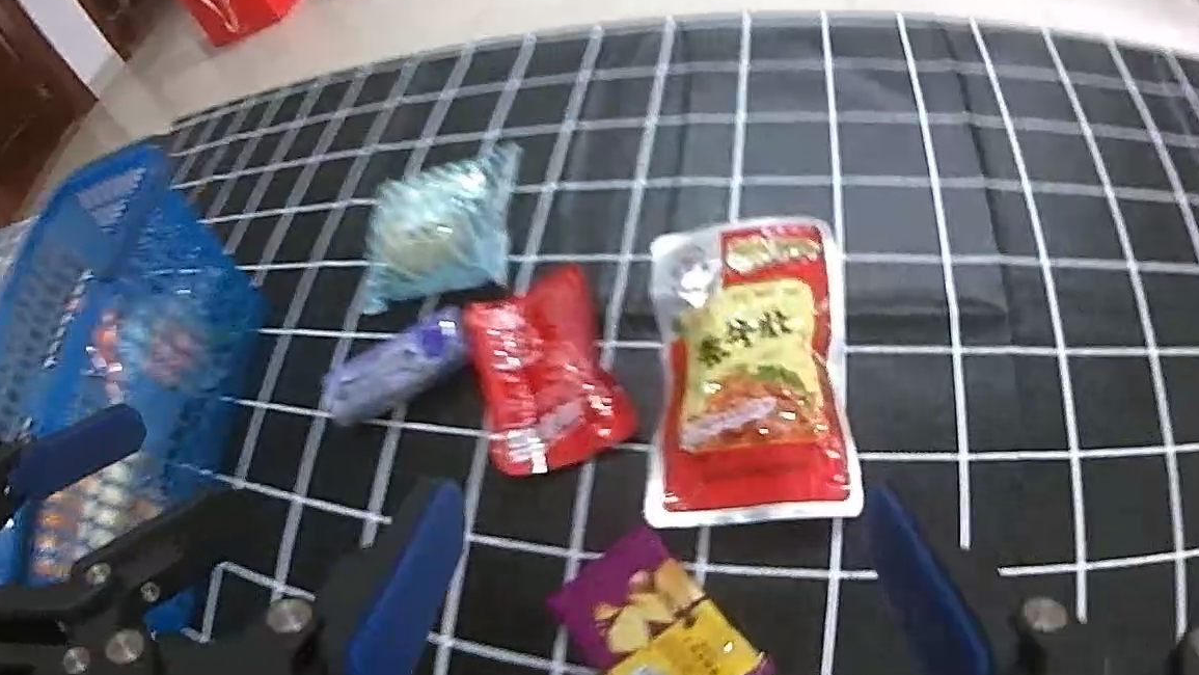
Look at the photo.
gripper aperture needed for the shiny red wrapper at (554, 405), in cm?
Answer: Looks like 5.4 centimeters.
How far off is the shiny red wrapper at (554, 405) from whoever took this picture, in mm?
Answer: Roughly 268 millimeters.
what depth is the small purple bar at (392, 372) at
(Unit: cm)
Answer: Depth: 27.6 centimeters.
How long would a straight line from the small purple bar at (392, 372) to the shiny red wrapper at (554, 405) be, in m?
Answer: Around 0.081 meters, point to point.
